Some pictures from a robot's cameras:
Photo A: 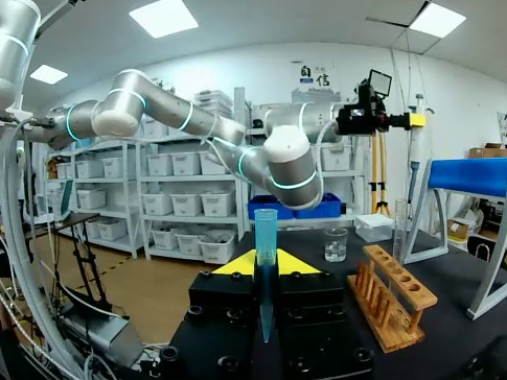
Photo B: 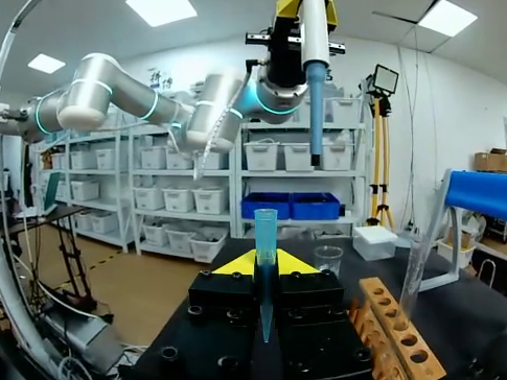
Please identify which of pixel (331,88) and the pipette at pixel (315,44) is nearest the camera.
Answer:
pipette at pixel (315,44)
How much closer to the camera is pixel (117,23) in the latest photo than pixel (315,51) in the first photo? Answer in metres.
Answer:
0.68
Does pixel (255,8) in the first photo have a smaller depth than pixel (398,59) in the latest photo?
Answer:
yes
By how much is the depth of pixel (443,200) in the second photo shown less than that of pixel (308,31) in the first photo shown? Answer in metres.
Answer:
1.75
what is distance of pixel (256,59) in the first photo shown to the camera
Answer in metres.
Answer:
2.44
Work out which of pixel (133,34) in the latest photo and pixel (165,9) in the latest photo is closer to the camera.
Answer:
pixel (165,9) in the latest photo
